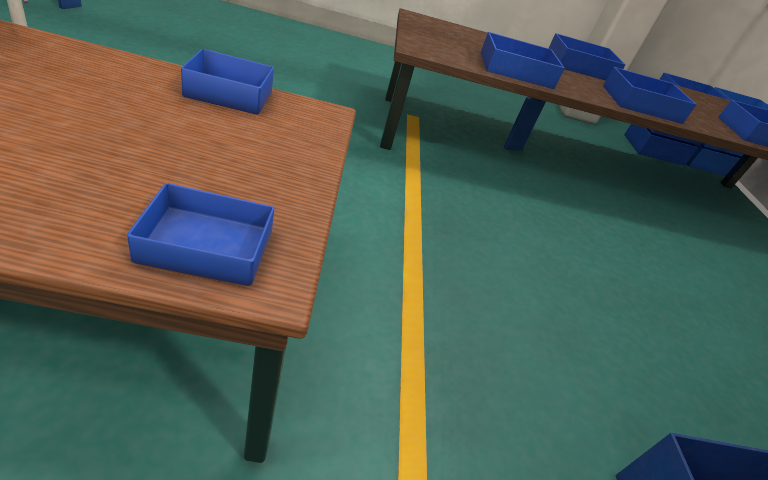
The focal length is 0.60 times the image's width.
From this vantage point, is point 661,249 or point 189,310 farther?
point 661,249

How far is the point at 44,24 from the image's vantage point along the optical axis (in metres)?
3.415

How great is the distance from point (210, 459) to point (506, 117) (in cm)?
366.9

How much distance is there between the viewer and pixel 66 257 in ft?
3.177

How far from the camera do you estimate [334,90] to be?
376.3 cm

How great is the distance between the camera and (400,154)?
10.620ft

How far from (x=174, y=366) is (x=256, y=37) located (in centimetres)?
343.0

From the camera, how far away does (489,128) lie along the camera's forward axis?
3937 millimetres

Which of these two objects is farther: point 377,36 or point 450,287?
point 377,36

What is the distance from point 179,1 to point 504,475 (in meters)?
4.776

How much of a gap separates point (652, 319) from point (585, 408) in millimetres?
872

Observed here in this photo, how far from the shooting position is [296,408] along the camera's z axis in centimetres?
167.1

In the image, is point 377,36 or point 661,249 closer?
point 661,249

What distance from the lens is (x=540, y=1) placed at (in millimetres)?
4616

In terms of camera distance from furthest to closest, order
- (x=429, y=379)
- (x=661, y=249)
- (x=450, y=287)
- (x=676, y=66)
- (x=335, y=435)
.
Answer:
(x=676, y=66) → (x=661, y=249) → (x=450, y=287) → (x=429, y=379) → (x=335, y=435)

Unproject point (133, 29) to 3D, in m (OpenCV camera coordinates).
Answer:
(-1.994, -1.675, 3.715)

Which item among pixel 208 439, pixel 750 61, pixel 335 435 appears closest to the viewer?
pixel 208 439

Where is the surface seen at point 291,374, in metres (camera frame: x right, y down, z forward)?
(-0.350, 0.509, 1.767)

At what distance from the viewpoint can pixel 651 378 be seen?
7.233 feet

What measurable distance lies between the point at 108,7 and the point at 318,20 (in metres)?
1.890

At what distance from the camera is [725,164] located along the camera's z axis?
4.341 m

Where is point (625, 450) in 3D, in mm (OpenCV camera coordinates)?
(968, 844, 1871)

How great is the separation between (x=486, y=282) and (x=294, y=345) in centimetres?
107.9
